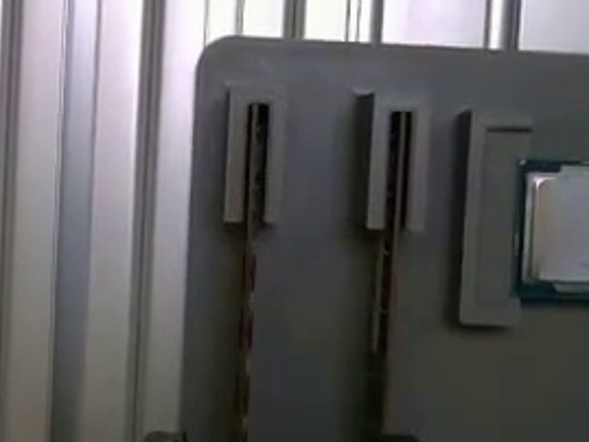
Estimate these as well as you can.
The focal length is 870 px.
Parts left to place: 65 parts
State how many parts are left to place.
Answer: 65 parts
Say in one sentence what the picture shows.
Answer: The picture shows a grey fixture holding thin circuit boards and a silver computer chip in front of a ridged, light-coloured background.
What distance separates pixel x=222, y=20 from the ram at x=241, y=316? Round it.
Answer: approx 8 centimeters
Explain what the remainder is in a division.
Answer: The remainder is the amount left over when one number doesn't divide evenly into another.
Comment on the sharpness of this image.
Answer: Slightly blurry and low resolution.
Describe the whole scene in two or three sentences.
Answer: A dark grey board with rounded corners holds two thin upright circuit boards in slotted holders. To their right, a silver chip with a dark green-blue edge sits by a raised grey holder and is cut off by the edge of the photo. Behind the board is a pale, vertically ridged surface.
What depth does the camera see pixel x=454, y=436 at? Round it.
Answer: Its depth is about 25 centimeters.
